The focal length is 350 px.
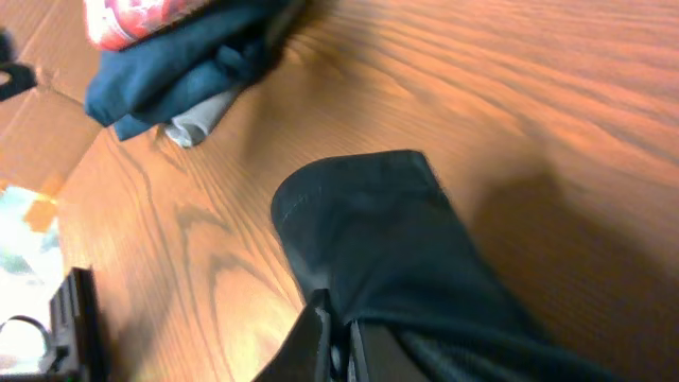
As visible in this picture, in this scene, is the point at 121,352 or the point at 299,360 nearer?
the point at 299,360

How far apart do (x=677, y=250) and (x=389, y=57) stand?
0.746 ft

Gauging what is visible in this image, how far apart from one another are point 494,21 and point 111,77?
37.3 centimetres

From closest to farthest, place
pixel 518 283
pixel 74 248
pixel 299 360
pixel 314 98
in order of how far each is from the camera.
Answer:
pixel 299 360 → pixel 518 283 → pixel 314 98 → pixel 74 248

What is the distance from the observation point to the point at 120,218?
1.608 ft

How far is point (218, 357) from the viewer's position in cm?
27.7

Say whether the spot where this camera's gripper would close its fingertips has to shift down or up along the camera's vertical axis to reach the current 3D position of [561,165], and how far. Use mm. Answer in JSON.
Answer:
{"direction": "up", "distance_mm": 48}

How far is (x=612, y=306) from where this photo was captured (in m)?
0.15

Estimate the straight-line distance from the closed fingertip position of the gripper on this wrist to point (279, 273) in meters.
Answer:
0.19

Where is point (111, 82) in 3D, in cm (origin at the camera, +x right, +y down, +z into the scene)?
(-24.0, -11.5, 36.5)

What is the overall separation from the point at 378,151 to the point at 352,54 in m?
0.12

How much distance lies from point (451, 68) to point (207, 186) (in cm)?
27.8

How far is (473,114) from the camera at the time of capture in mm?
228

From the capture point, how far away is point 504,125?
212mm

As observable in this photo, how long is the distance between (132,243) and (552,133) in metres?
0.47

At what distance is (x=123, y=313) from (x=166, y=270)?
7.9 cm

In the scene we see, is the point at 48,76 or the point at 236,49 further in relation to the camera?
the point at 48,76

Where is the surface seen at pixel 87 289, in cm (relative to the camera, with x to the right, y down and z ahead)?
(-32.7, 13.1, 44.8)

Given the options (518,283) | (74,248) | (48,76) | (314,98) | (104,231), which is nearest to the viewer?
(518,283)

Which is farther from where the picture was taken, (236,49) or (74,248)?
(74,248)

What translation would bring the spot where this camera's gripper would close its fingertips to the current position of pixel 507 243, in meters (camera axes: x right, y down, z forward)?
(0.093, -0.006, 0.091)

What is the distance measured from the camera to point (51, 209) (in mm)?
713

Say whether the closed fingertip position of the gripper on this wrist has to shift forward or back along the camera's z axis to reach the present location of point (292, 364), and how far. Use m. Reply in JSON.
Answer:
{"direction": "back", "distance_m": 0.037}

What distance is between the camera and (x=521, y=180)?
194 millimetres

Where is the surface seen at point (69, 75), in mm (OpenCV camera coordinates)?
(-535, -228, 683)

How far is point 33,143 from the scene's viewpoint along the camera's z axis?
27.33 inches

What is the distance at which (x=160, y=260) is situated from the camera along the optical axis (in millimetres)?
384
